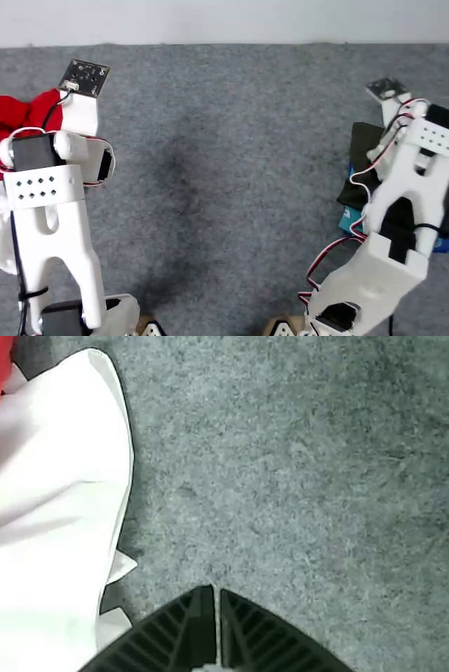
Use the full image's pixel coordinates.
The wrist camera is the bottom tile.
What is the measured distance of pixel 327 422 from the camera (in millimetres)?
259

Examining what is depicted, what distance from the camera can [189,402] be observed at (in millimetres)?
270

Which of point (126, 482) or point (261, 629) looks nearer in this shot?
point (261, 629)

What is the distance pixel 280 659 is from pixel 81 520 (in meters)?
0.166

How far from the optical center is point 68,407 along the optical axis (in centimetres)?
26.9

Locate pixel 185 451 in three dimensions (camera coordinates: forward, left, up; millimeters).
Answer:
(270, 21, 28)

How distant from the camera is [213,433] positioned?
268 mm

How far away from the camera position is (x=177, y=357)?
0.270m

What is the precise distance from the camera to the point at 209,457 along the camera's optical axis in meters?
0.269

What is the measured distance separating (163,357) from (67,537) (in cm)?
10.6

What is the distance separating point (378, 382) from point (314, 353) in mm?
36

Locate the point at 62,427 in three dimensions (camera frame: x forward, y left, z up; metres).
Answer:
(0.271, 0.085, 0.040)

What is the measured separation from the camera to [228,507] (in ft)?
0.879

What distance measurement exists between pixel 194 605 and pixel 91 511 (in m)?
0.139

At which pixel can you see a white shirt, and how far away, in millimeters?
(12,569), 237 millimeters

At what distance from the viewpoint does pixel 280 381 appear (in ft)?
0.859

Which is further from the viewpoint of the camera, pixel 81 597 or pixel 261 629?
pixel 81 597

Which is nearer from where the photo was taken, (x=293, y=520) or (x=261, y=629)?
(x=261, y=629)
